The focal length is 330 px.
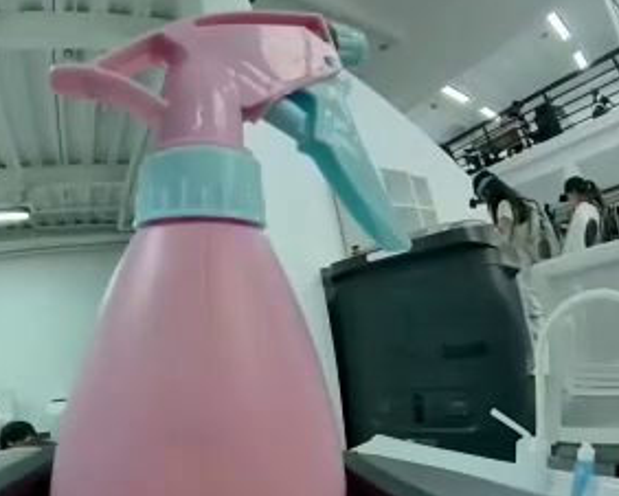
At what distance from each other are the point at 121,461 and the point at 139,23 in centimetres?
207.5

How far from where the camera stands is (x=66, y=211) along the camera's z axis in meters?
3.155

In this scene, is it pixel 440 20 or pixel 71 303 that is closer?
pixel 71 303

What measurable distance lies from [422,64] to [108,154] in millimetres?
5321

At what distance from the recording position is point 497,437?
2.552ft

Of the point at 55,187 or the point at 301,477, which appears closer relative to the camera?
the point at 301,477

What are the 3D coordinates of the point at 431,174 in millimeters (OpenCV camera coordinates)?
(1153, -689, 3220)

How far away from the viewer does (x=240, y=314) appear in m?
0.071

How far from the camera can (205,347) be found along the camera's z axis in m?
0.064

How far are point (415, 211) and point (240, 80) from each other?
9.134 feet

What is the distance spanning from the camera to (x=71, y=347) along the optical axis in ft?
10.268

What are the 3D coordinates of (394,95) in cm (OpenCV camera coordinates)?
(157.8, -268.7, 595.2)

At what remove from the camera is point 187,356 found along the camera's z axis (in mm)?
61

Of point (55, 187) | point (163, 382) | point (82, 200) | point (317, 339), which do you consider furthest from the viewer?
point (82, 200)

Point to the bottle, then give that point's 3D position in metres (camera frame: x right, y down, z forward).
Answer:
(200, 448), at (-0.019, 0.040, 0.055)

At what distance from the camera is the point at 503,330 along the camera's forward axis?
84.1cm

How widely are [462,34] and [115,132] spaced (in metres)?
5.571

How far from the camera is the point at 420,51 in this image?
557.3 cm
